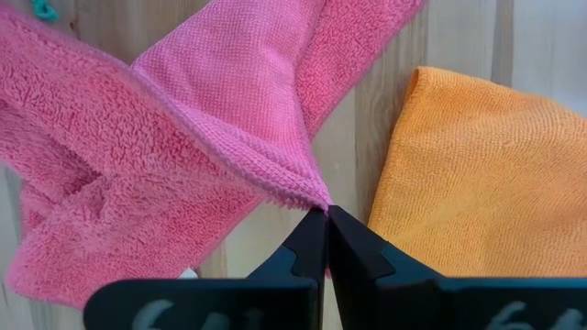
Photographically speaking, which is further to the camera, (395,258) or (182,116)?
(182,116)

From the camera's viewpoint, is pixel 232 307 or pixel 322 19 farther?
pixel 322 19

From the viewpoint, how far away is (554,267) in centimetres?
18.9

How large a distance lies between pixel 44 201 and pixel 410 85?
22.6 centimetres

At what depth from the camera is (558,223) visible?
18.4 centimetres

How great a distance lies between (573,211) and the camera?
180 millimetres

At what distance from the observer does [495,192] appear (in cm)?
18.6

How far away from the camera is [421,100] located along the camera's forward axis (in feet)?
0.582

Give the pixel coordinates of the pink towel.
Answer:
(307,195)

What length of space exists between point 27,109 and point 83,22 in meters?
0.060

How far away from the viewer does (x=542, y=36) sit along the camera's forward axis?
0.190 metres

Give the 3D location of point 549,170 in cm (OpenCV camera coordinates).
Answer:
(15.1, 0.2, 17.5)

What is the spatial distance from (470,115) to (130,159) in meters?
0.196

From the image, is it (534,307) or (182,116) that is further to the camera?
(182,116)

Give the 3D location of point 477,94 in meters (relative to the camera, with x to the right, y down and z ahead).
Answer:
(0.111, -0.045, 0.181)

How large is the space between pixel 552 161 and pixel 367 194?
0.109m

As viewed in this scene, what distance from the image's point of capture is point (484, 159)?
17.3 centimetres

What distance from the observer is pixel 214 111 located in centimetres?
15.5
